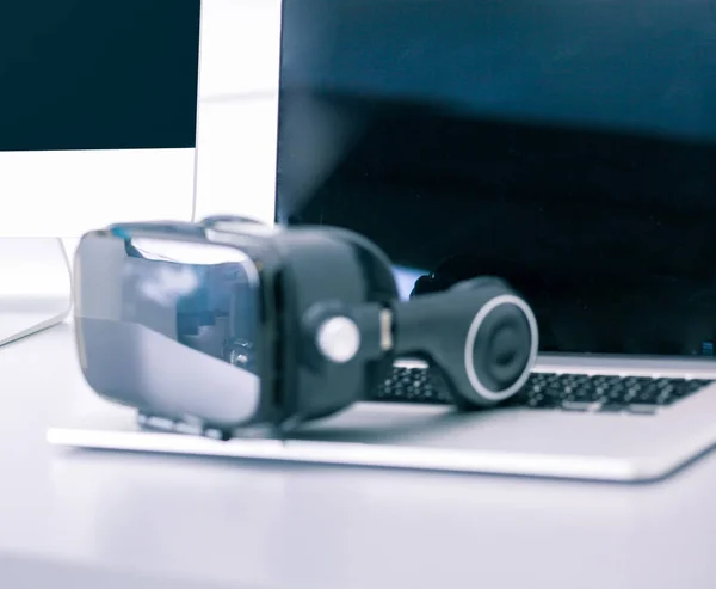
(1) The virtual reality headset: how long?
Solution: 0.250 m
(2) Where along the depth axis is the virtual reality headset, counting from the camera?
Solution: 0.672 m
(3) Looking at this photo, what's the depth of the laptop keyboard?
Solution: 0.828 m
